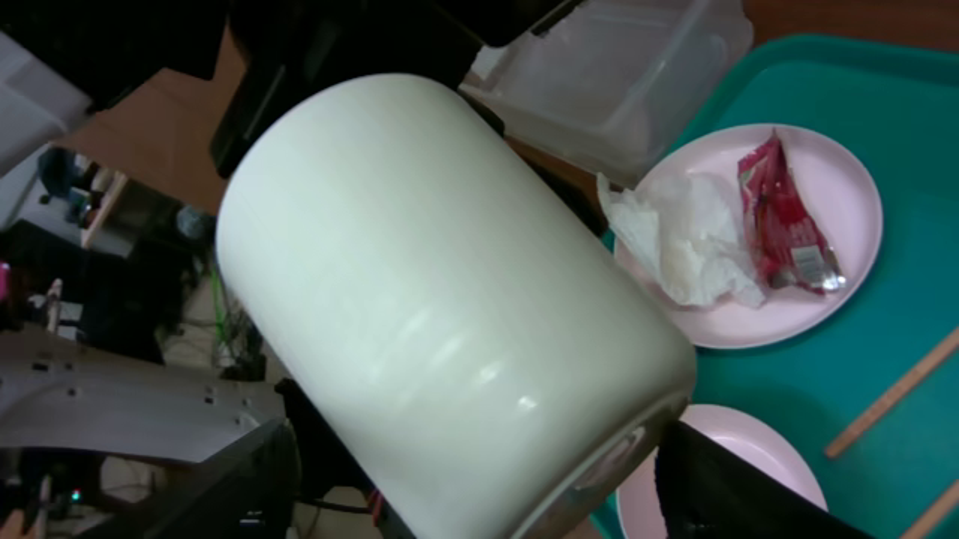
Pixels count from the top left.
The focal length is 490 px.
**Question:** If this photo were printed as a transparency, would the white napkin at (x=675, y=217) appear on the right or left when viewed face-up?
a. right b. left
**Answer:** a.

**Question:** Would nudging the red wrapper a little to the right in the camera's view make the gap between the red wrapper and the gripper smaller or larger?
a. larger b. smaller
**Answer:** a.

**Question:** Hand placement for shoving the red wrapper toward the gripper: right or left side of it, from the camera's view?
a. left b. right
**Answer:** b.

